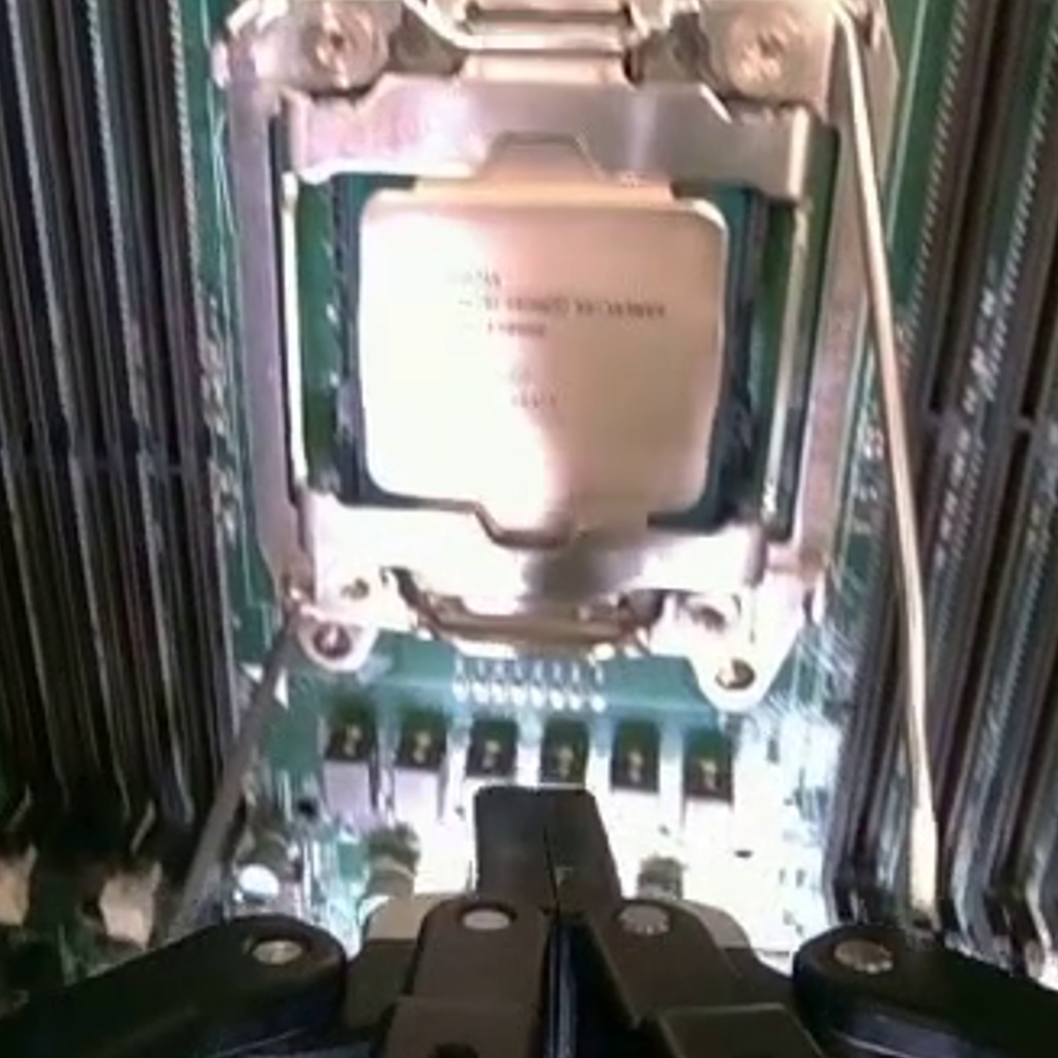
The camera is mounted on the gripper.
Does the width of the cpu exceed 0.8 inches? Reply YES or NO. YES
